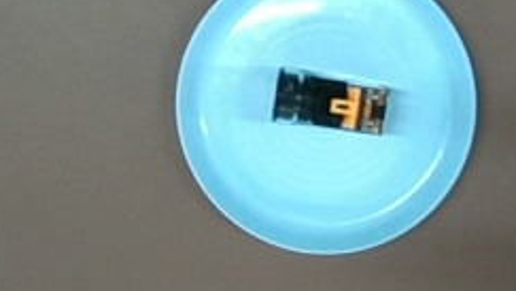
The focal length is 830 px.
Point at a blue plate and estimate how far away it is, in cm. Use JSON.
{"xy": [315, 190], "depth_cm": 53.3}
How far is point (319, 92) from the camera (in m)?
0.495
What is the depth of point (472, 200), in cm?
53.2
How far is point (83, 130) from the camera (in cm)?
54.0
